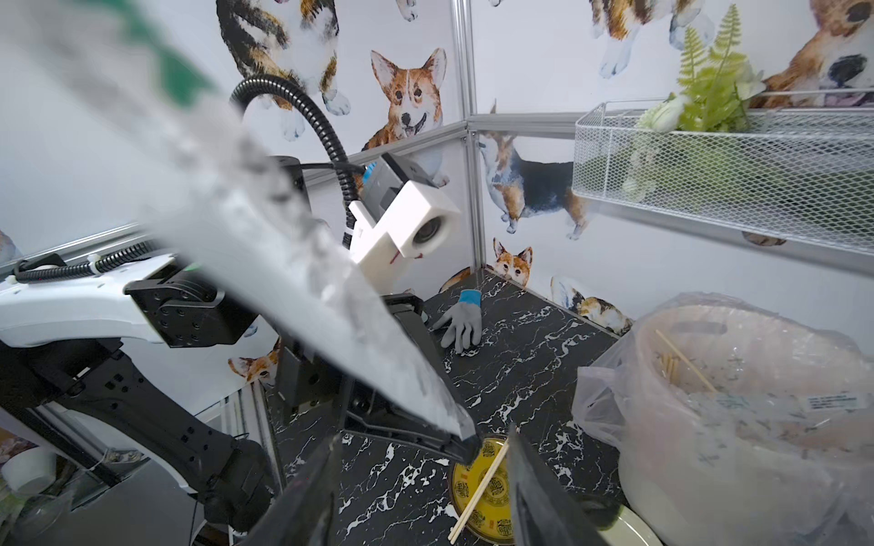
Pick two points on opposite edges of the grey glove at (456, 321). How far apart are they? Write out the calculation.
Actual span ≈ 11.7 cm
Endpoints: (436, 322), (481, 321)
Span in pixels = √((481 − 436)² + (322 − 321)²) = 45 px
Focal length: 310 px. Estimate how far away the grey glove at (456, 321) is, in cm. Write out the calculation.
Distance = focal length × actual span / span in pixels = 310 × 11.7 / 45 = 80.6 cm
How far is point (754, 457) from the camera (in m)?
0.25
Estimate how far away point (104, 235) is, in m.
0.50
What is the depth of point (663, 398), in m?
0.31
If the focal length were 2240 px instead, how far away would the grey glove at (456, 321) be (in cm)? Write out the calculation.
Distance = focal length × actual span / span in pixels = 2240 × 11.7 / 45 = 582.4 cm
